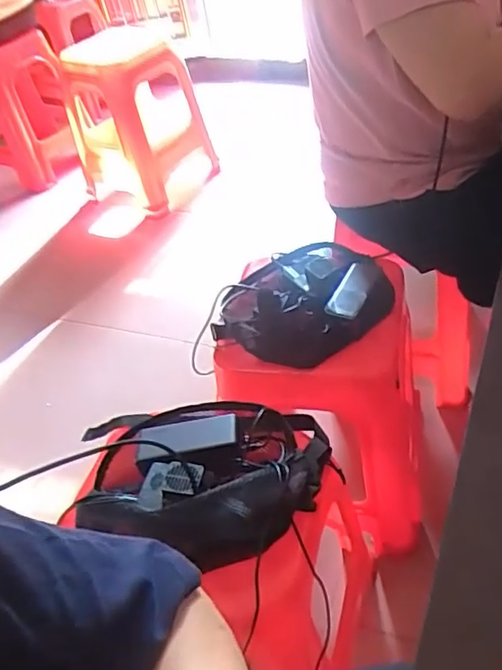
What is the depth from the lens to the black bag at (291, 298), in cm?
91.8
